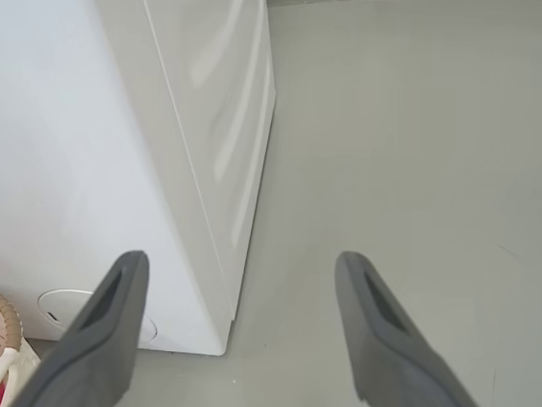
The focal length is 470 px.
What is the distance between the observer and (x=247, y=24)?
0.46 metres

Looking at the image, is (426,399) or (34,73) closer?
(426,399)

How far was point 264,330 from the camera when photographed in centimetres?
45.9

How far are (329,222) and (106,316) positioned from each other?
18.69 inches

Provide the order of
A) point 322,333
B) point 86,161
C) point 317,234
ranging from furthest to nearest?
point 317,234 → point 322,333 → point 86,161

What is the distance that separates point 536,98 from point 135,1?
0.60 meters

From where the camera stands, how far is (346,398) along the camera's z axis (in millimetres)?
409

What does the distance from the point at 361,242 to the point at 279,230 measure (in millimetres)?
91

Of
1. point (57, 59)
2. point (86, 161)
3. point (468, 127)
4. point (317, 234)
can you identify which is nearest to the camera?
point (57, 59)

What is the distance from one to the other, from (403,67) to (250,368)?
513mm

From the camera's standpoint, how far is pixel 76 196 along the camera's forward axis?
0.27m

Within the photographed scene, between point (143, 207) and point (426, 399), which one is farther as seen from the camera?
point (143, 207)

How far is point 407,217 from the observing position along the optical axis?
53.7 centimetres

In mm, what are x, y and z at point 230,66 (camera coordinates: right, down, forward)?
(-34, -113, 391)

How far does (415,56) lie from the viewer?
0.75m

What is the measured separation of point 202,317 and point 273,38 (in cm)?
59.9

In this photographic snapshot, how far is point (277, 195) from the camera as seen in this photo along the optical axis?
0.58 m

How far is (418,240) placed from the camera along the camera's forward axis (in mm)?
516

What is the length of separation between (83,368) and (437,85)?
0.71m

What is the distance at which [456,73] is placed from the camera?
0.71 meters

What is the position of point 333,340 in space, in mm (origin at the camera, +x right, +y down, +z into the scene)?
(57, 127, 447)

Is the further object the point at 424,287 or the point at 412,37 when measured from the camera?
the point at 412,37

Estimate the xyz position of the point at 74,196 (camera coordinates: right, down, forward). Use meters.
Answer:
(-0.117, -0.003, 0.272)
